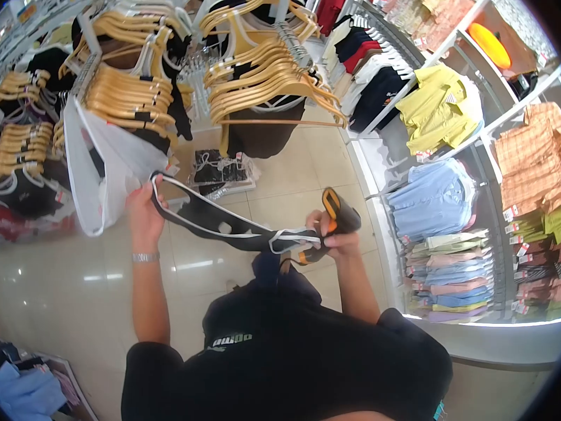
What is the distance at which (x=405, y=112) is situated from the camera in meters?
1.11

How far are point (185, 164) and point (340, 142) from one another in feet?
4.01

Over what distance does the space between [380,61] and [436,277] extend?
4.589 feet

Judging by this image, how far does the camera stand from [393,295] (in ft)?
4.71

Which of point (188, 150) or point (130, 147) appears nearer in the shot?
point (130, 147)

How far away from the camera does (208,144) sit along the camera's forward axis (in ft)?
4.74

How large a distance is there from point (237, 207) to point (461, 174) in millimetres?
1424

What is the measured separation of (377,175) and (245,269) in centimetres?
121.6

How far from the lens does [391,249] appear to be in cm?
147.6

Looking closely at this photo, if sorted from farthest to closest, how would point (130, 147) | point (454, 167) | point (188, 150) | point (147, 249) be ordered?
point (188, 150) > point (454, 167) > point (130, 147) > point (147, 249)

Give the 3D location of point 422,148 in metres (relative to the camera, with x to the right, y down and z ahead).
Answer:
(0.854, -0.363, 1.045)

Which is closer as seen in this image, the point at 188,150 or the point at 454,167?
the point at 454,167

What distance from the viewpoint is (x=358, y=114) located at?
1492mm

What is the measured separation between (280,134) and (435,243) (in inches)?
40.29

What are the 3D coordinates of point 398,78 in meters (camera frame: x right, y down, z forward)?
(0.782, -0.842, 1.048)

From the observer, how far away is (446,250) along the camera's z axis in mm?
926

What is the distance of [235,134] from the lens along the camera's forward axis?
768 mm

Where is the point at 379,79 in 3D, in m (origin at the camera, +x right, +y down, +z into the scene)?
(0.687, -0.879, 1.146)

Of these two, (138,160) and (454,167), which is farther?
(454,167)

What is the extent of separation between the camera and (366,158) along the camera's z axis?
1.62m

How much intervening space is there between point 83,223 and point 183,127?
1.807 ft

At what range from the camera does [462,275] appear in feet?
2.69

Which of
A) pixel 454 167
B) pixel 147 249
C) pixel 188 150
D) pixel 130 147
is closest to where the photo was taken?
pixel 147 249
